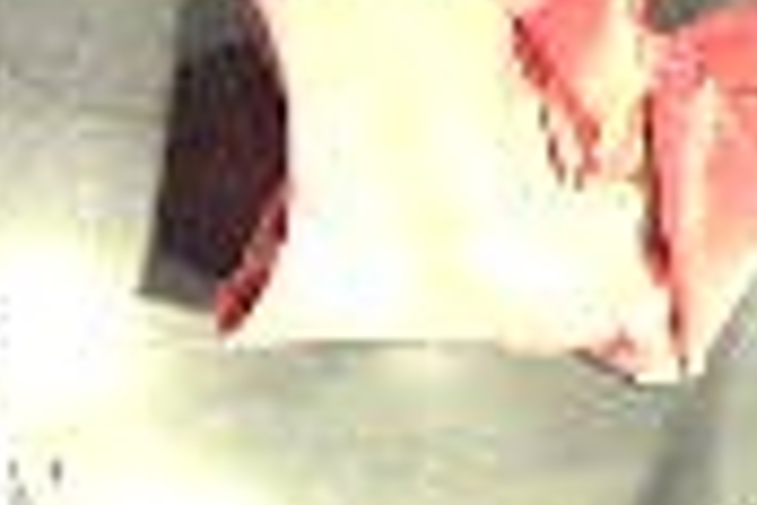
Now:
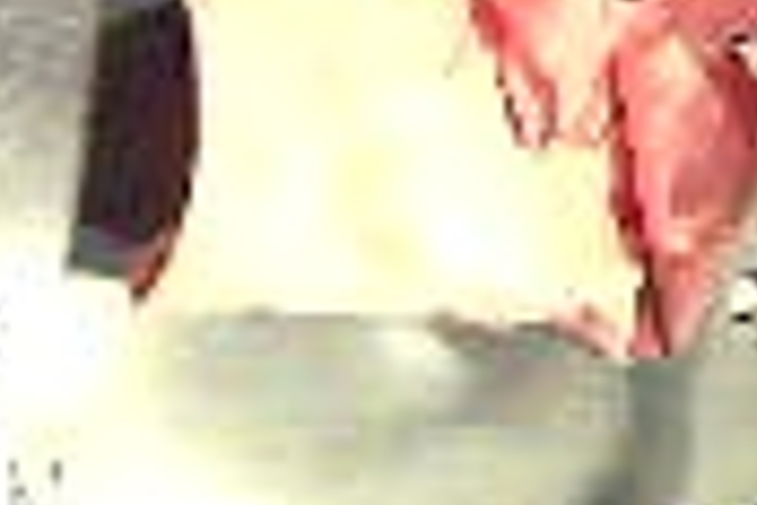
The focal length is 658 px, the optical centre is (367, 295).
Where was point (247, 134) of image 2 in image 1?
[327, 176]
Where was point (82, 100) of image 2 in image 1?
[149, 132]
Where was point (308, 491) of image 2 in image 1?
out of view
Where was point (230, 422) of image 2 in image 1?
[280, 440]
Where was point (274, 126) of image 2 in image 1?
[343, 166]
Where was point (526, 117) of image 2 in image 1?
[567, 153]
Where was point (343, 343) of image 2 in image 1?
[386, 365]
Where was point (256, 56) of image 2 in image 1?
[328, 100]
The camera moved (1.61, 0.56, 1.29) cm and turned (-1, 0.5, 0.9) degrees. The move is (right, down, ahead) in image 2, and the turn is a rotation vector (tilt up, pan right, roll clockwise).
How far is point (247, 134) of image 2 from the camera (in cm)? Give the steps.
In image 1: (327, 176)
Lens distortion: small
Without the rotation = (327, 176) rotated by (1, -0.5, -0.9) degrees = (319, 165)
Parallax in x = 319 - 247 = 72 px
Pixels from centre = 319 - 367 = -48 px
Depth = (focal length * move right - pixels from centre * move ahead) / parallax = (658 * 1.61 - (-48) * 1.29) / 72 = (1059.38 - (-61.92)) / 72 = 1121.3 / 72 = 15.6 cm
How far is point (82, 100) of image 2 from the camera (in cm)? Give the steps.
In image 1: (149, 132)
Lens distortion: too large to triangulate
Depth by eye: about 19.9 cm
